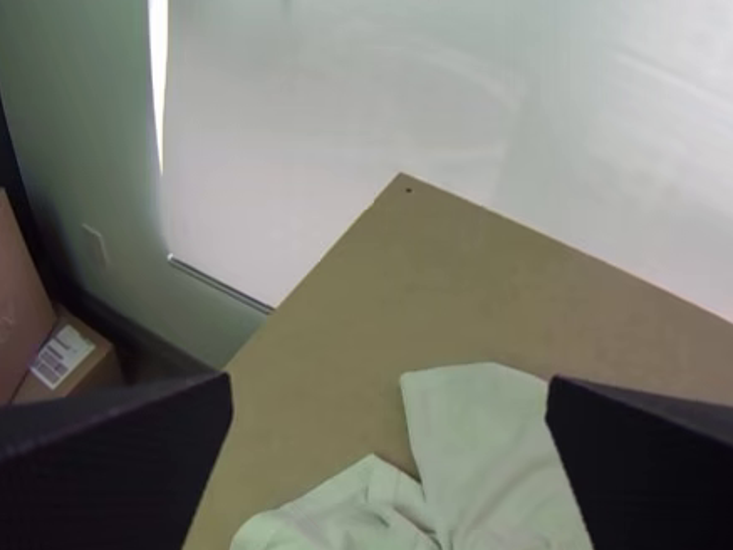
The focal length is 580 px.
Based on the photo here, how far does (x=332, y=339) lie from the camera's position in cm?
49.9

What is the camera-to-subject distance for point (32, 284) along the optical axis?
1078mm

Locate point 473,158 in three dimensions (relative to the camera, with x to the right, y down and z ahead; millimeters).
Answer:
(120, -131, 637)

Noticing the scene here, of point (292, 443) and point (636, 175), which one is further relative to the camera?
point (636, 175)

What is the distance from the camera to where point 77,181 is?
1.10 meters

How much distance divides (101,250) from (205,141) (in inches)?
21.58

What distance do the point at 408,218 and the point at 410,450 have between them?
27.1 centimetres

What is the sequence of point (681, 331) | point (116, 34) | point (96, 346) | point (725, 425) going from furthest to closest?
point (96, 346) > point (116, 34) > point (681, 331) > point (725, 425)

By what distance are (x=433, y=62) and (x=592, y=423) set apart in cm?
56.0

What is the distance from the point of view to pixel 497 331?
0.53 metres

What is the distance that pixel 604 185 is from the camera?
0.58 meters

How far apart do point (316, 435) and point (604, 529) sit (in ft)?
1.21

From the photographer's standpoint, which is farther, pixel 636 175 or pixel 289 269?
pixel 289 269

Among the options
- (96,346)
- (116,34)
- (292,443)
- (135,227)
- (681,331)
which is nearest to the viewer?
(292,443)

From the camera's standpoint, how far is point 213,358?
1241 mm

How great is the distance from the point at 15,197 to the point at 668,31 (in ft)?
4.62

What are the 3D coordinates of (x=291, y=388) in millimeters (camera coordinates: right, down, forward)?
(-61, 91, 458)

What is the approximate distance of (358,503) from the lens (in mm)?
396

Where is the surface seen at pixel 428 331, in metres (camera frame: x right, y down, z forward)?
(0.055, 0.050, 0.516)

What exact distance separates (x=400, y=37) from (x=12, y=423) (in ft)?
1.97

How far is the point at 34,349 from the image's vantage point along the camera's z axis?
1.12m

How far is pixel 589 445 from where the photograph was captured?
0.09m

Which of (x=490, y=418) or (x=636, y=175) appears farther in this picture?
(x=636, y=175)
